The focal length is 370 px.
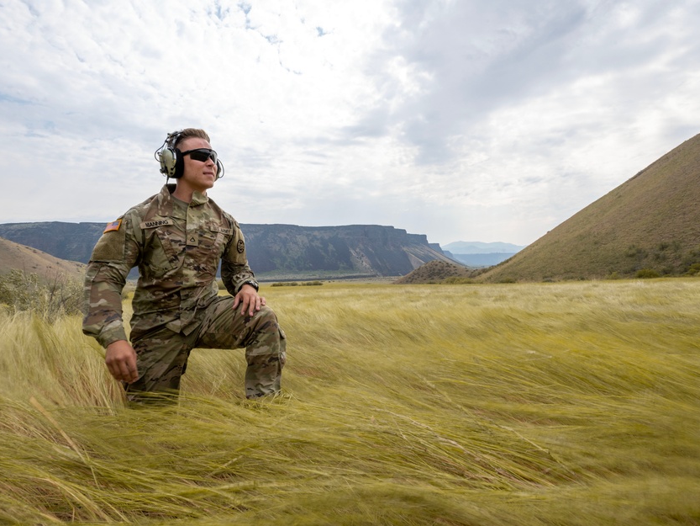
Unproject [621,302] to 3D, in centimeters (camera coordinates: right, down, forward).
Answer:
(338, 50, 489)

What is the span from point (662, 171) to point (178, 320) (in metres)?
70.4

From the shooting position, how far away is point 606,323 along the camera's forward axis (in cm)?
369

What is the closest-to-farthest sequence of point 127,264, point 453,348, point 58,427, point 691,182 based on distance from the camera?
point 58,427 → point 127,264 → point 453,348 → point 691,182

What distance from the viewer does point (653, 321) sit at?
3658 mm

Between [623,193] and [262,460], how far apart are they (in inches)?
2848

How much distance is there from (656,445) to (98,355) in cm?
302

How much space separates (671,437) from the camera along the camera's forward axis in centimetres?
143

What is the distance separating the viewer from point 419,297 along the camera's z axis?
13.9m

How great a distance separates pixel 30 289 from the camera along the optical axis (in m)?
6.43

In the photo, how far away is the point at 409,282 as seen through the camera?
7503cm

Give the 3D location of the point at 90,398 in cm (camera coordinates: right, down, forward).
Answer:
(-147, 76, 197)

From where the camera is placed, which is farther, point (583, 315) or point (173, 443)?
point (583, 315)

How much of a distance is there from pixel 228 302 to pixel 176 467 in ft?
4.85

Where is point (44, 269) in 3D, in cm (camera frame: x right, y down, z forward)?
(-5818, 132, 6568)

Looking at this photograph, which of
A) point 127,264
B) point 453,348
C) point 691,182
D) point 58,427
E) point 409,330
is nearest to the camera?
point 58,427

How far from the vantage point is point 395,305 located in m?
7.11

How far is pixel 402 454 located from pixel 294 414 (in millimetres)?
527

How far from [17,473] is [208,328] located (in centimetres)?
146

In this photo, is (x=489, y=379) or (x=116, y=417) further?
(x=489, y=379)

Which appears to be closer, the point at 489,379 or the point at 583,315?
the point at 489,379

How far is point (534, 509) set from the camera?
1.01m

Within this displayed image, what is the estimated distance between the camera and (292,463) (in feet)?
4.02
